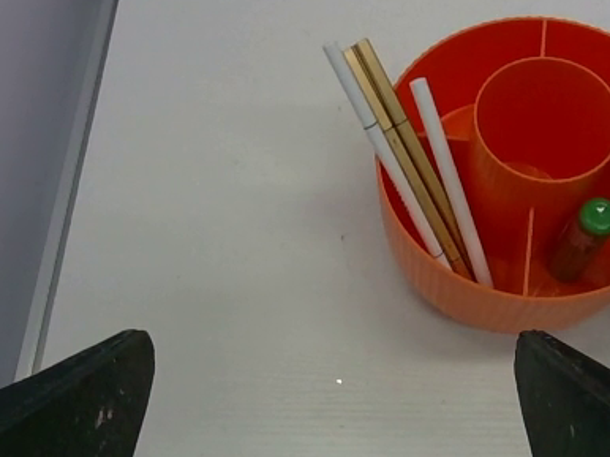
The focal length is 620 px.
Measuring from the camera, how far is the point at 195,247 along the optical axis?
39.2 cm

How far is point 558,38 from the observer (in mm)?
306

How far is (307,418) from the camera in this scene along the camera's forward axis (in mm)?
338

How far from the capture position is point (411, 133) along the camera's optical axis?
0.29m

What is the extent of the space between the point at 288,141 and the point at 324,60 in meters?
0.07

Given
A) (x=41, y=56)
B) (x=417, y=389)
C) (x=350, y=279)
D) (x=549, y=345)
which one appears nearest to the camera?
(x=549, y=345)

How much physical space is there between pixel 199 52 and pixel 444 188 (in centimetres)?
23.7

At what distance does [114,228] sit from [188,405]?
127 mm

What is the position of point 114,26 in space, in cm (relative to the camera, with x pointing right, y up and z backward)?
(-13.9, 14.8, -47.7)

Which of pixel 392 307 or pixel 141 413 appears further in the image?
pixel 392 307

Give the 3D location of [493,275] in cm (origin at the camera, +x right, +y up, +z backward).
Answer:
(9.7, -2.4, -31.1)

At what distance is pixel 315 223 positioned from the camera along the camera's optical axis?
0.39m

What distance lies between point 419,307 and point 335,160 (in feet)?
0.36

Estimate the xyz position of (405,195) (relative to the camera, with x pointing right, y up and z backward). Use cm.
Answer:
(4.7, 1.5, -29.0)

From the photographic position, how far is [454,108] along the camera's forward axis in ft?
1.09

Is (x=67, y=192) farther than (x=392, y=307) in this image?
Yes

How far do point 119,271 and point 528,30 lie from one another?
0.27m

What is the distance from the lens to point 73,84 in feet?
1.60

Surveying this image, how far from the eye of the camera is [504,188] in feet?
0.87

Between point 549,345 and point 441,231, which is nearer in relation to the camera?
point 549,345

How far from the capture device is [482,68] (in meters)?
0.32

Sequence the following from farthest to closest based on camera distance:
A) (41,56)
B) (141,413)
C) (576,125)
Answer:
(41,56), (576,125), (141,413)
